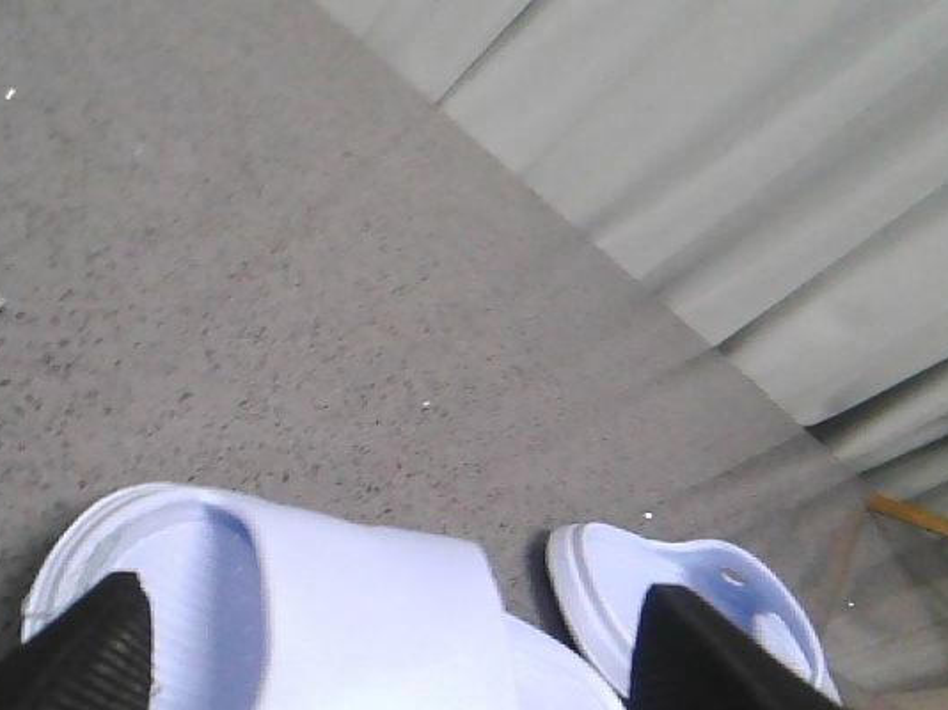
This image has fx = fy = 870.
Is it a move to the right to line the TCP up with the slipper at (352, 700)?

nope

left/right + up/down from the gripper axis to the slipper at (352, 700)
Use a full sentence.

The in-plane displacement from the gripper axis to the slipper at (352, 700) amounts to 11 millimeters left and 72 millimeters down.

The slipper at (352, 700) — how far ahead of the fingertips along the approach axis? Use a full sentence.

Along where the gripper points, the separation between its tips and the slipper at (352, 700) is 75 millimeters.

